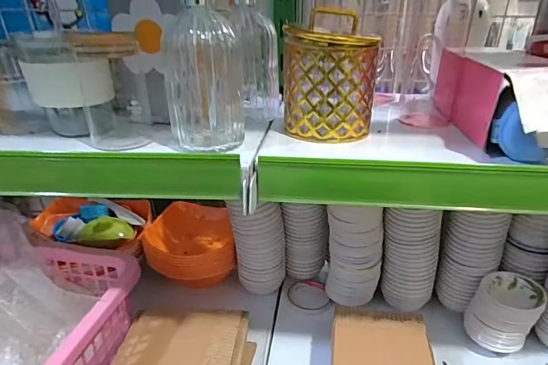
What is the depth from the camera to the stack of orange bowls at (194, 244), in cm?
76.8
